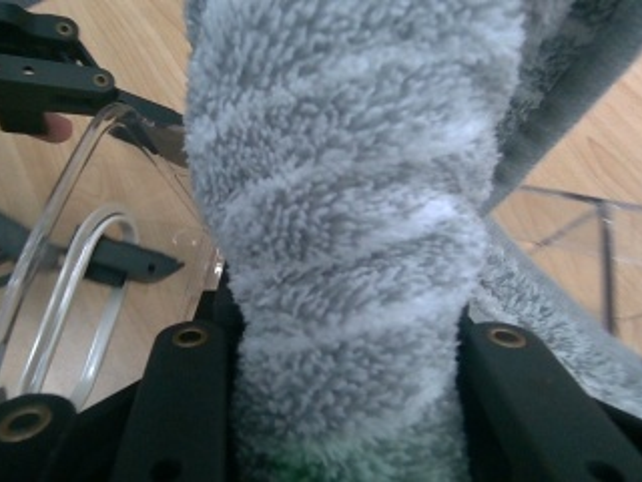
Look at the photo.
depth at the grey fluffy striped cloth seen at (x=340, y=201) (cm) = 6.2
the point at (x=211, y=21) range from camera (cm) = 6.0
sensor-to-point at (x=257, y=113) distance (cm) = 6.1
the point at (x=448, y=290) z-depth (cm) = 6.6
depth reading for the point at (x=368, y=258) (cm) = 6.3
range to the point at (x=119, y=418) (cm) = 6.5
